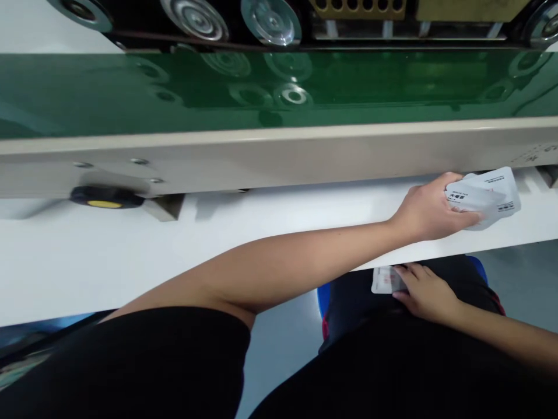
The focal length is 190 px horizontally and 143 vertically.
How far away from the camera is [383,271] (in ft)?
1.030

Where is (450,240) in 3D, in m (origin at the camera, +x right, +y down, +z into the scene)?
(0.210, 0.058, 0.182)

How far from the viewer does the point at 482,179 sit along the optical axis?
11.6 cm

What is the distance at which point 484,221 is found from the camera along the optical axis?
0.149 m

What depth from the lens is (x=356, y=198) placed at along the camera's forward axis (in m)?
0.265

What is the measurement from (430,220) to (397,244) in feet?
0.163

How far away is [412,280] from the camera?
0.851ft

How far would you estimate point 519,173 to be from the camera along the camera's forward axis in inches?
6.42

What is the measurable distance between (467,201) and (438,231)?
0.056 metres

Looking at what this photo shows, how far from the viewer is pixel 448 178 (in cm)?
14.6

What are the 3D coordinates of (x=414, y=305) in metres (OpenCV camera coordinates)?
(0.196, 0.211, 0.244)

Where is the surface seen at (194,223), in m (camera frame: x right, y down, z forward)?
(-0.101, 0.025, 0.349)

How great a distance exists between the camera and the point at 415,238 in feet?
0.538

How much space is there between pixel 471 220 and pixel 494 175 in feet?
0.216

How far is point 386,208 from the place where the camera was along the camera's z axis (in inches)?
9.47
